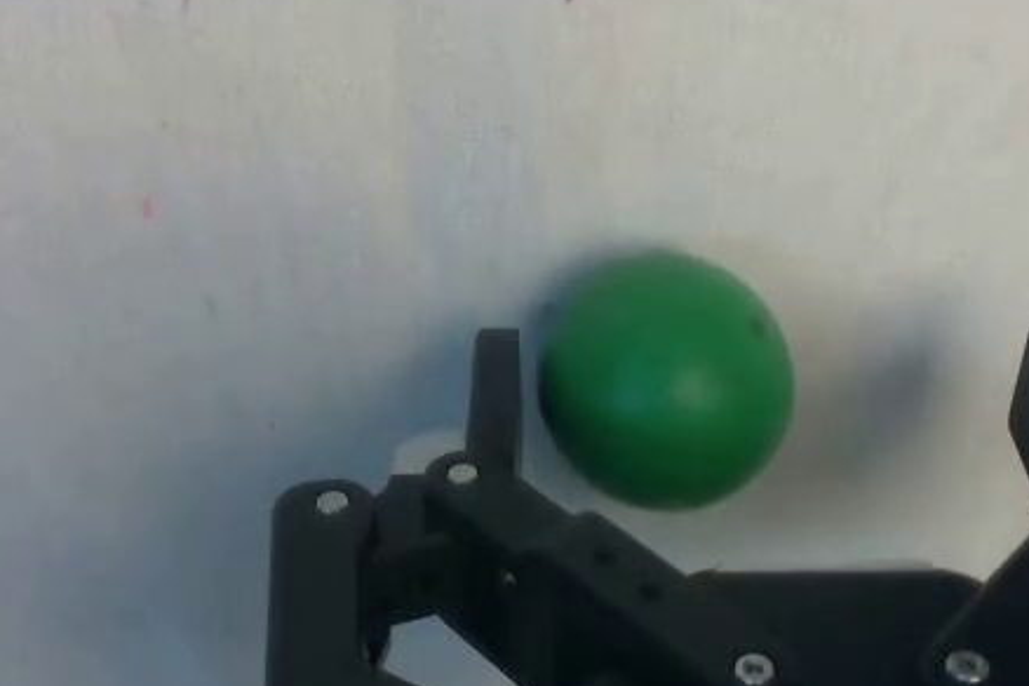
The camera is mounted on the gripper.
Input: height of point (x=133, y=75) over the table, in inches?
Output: 0.0
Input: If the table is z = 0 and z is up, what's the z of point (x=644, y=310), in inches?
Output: 1.1
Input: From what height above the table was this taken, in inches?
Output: 9.1
